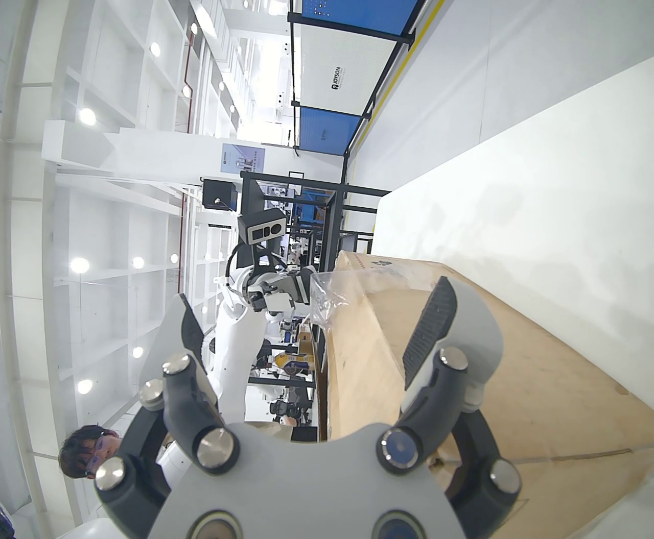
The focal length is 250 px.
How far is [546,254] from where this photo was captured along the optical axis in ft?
0.72

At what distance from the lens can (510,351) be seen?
0.18 metres

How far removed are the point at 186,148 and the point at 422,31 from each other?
2.87m

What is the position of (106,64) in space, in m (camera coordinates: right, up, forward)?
(-3.170, 2.890, 3.164)

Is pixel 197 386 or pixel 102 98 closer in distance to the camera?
pixel 197 386

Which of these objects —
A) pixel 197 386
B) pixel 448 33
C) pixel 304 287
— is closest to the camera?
pixel 197 386

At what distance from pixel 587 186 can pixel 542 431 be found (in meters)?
0.19

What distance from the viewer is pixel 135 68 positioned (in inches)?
140.47

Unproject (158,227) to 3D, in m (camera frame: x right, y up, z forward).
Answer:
(-3.329, 0.730, 4.780)

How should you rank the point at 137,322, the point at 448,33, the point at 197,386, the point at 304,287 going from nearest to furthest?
the point at 197,386 → the point at 304,287 → the point at 448,33 → the point at 137,322

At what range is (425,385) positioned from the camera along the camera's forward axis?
68 mm

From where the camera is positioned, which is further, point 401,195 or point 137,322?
point 137,322

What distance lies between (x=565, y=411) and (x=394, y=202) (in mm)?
564

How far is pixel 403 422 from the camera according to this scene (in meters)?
0.06

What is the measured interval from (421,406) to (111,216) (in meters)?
5.07

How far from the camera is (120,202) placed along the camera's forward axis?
387.7 cm

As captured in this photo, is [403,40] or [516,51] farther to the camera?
[403,40]

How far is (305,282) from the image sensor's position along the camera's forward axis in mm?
350

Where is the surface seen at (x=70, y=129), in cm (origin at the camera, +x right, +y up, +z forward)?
(-296.9, 157.5, 258.1)

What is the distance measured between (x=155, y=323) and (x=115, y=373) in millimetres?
1124

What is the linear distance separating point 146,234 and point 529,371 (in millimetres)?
5645

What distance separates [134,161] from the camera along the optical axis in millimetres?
2994

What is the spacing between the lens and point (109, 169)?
2970 millimetres
